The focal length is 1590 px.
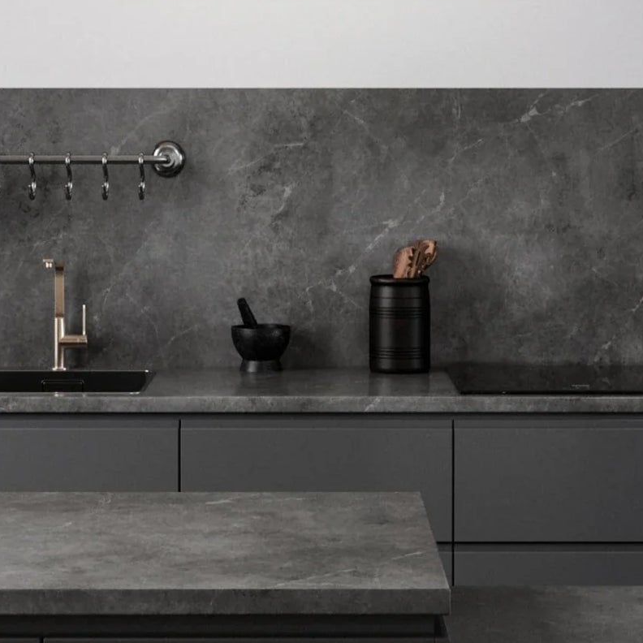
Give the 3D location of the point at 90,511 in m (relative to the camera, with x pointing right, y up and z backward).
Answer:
(-0.36, -0.30, -2.54)

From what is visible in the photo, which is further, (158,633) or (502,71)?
(502,71)

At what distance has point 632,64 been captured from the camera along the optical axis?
448 centimetres

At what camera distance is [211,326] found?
4539mm

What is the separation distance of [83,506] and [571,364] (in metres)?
2.24

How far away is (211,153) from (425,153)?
0.61 m

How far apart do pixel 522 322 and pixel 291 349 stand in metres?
0.66

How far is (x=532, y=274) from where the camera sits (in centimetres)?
453

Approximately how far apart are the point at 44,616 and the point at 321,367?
2444mm

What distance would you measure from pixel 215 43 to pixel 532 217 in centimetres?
103

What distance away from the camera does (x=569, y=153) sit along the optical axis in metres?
4.49

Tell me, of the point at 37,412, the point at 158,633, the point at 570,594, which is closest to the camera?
the point at 158,633

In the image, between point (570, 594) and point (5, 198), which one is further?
point (5, 198)

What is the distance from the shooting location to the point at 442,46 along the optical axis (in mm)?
4468

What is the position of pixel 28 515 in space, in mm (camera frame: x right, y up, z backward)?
(-455, -300, -2501)

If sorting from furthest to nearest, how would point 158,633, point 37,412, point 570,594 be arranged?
point 37,412, point 570,594, point 158,633

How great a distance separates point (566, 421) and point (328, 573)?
72.6 inches

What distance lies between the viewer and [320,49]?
4464mm

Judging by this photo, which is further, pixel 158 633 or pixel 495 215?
pixel 495 215

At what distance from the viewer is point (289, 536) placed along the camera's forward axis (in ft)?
7.77

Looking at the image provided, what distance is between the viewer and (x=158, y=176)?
177 inches

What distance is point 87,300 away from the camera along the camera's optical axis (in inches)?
179

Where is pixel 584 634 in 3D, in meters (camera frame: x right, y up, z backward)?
(0.38, -0.45, -2.33)
